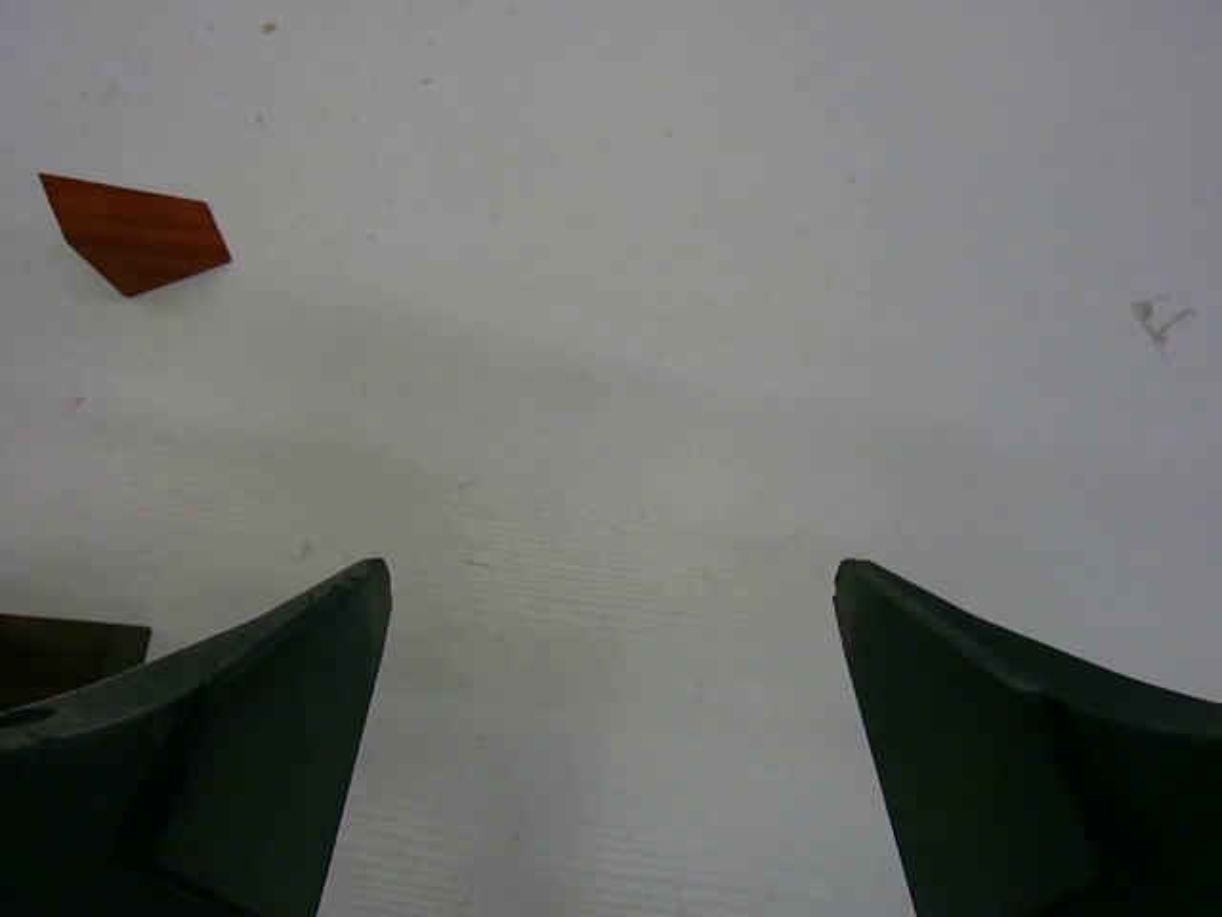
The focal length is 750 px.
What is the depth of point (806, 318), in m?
0.331
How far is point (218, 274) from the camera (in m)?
0.292
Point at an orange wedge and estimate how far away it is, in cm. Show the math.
Pixel: (134, 230)
Edges: (121, 293), (139, 192)
Span in the image = sqrt((139 - 121)^2 + (293 - 192)^2) = 103 px
True span: about 3.8 cm
Distance from the camera = focal length * true span / span in the image = 750 * 3.8 / 103 = 27.7 cm
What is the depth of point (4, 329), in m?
0.270
